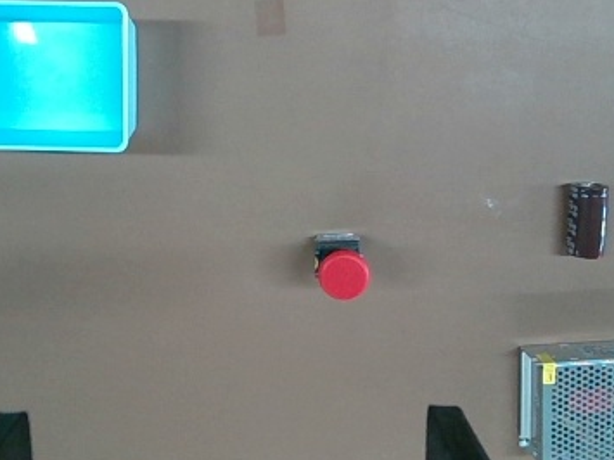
**Question:** Suppose you drive the end effector forward by 84 cm. Would you still come up short of the red button? Answer yes or no.
**Answer:** no

**Question:** Which way should the end effector shift to line up with the red button, left or right?
**Answer:** right

